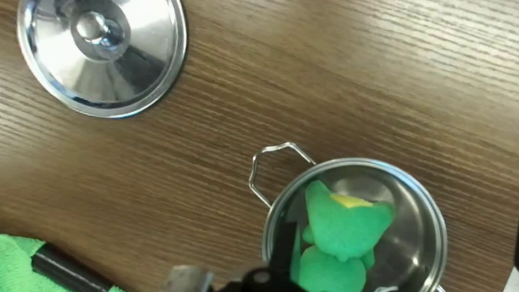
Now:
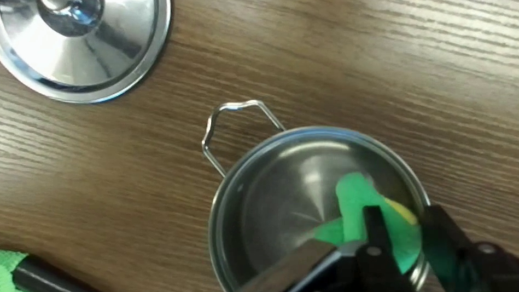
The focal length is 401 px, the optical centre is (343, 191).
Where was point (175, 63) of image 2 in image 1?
[186, 90]
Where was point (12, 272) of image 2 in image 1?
[32, 257]
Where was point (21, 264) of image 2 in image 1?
[40, 250]
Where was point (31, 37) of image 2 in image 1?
[64, 59]
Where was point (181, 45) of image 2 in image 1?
[192, 75]
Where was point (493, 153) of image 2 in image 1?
[445, 186]
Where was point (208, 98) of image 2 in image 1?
[212, 121]
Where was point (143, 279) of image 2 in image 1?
[144, 269]
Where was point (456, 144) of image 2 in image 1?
[416, 176]
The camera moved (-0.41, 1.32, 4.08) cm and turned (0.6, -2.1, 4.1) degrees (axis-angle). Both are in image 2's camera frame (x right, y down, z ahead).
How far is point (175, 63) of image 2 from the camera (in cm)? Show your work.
Match in image 1: (186, 90)
Lens distortion: small
Corrected for the turn = (186, 90) rotated by (-0.6, 2.1, -4.1) degrees = (197, 107)
Parallax in y = 107 − 63 = 44 px
Pixels from centre = 107 − 191 = -84 px
Depth = (focal length × move down − pixels from centre × move ahead) ÷ parallax = (401 × 1.32 − (-84) × 4.08) ÷ 44 = (529.32 − (-342.72)) ÷ 44 = 872.04 ÷ 44 = 19.8 cm
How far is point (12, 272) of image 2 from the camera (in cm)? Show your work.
Match in image 1: (32, 257)
Lens distortion: small
Corrected for the turn = (32, 257) rotated by (-0.6, 2.1, -4.1) degrees = (60, 281)
Parallax in x = 60 − 12 = 48 px
Pixels from centre = 60 − 343 = -283 px
Depth = (focal length × move right − pixels from centre × move ahead) ÷ parallax = (401 × (-0.41) − (-283) × 4.08) ÷ 48 = (-164.41 − (-1154.64)) ÷ 48 = 990.23 ÷ 48 = 20.6 cm
